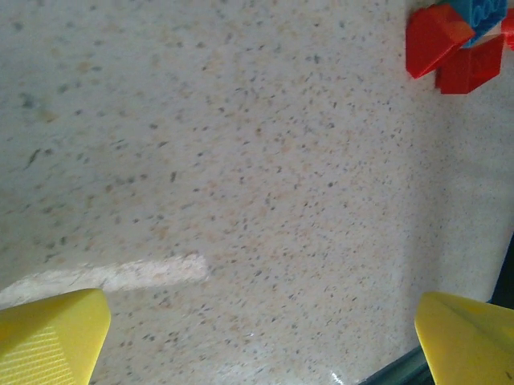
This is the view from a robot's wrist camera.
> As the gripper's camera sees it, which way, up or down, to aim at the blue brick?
Up.
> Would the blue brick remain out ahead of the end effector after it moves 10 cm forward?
Yep.
